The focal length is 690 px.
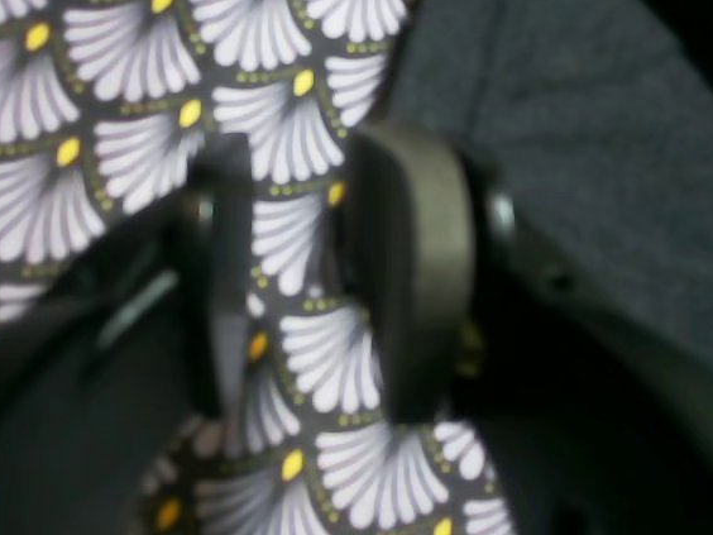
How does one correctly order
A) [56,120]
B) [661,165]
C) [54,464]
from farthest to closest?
[661,165] → [56,120] → [54,464]

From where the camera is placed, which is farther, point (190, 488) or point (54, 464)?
point (190, 488)

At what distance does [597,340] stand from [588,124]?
113mm

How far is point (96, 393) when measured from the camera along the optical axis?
0.248ft

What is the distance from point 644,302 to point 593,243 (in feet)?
0.063

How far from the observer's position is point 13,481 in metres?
0.061

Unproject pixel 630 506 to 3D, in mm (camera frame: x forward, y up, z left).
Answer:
(67, -22, -26)

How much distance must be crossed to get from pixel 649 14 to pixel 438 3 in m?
0.059

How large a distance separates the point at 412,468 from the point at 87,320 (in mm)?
101

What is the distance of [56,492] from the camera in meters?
0.069

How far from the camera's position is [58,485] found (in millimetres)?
70

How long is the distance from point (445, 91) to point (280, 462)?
0.092 metres

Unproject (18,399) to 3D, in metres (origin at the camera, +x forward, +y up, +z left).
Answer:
(0.064, -0.012, 0.032)

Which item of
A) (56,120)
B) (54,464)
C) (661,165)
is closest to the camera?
(54,464)

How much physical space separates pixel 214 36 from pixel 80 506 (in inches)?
4.27

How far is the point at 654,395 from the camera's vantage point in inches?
2.56

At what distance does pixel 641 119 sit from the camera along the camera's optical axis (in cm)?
17.5

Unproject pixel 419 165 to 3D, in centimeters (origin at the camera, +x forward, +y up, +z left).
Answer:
(9.4, 1.4, -0.8)

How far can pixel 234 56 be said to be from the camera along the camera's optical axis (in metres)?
0.152

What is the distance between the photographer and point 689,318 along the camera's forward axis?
0.576 ft

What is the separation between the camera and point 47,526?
67mm

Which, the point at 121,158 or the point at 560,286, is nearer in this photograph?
the point at 560,286
